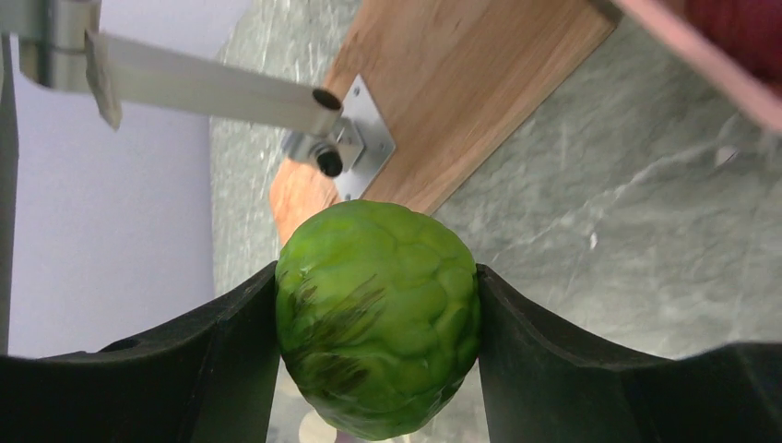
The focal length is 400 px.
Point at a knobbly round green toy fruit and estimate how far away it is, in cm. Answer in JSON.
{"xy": [378, 305], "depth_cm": 9.9}
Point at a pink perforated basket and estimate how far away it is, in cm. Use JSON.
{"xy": [753, 96], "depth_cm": 11.3}
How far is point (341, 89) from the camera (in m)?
0.422
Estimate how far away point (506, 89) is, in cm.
26.4
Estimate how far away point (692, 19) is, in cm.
15.8
